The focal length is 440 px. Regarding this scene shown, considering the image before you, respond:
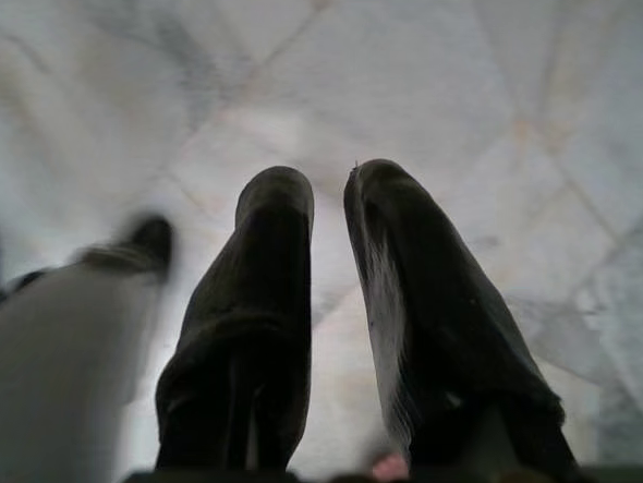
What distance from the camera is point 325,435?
29.60 inches

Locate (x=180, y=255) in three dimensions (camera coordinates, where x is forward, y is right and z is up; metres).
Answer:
(0.652, -0.208, -0.021)

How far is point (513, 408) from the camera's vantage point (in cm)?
7.6

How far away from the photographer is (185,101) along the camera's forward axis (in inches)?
24.51

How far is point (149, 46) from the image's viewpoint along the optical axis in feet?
2.002

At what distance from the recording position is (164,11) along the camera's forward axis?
0.609m

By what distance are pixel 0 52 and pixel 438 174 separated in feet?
2.107

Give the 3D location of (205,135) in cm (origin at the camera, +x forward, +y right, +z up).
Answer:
(63.1, -16.6, 15.1)

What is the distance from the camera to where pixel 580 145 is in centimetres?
82.0

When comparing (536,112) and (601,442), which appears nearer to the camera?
(536,112)

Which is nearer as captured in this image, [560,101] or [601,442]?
[560,101]

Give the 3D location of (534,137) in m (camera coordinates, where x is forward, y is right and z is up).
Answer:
(0.793, 0.384, 0.187)

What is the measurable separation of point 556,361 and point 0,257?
95.7cm

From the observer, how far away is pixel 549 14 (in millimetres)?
803

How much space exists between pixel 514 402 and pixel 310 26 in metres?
0.672

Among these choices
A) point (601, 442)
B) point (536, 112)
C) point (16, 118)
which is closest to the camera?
point (16, 118)

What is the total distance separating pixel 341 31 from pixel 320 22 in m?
0.033

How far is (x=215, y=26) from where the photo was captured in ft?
2.049

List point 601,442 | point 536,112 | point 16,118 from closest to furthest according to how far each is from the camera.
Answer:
point 16,118, point 536,112, point 601,442

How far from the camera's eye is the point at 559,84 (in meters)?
0.808

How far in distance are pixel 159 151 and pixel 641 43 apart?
90.5 centimetres

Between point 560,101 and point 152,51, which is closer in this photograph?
point 152,51

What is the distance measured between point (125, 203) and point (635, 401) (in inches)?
40.95
